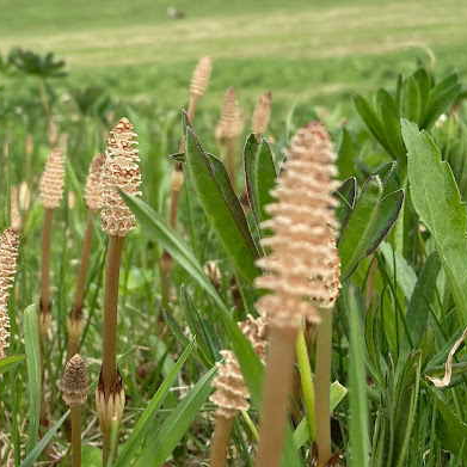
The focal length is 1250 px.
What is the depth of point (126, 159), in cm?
28.5
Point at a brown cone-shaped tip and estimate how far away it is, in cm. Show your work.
Location: (301, 234)
Edge pixels: (289, 330), (313, 122)
Apparent size = √((313 - 289)² + (330 - 122)²) = 209 px
Actual size ≈ 3.4 cm
Depth = focal length · actual size / apparent size = 1250 · 3.4 / 209 = 20.3 cm
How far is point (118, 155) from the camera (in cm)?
28.5
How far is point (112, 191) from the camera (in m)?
0.29
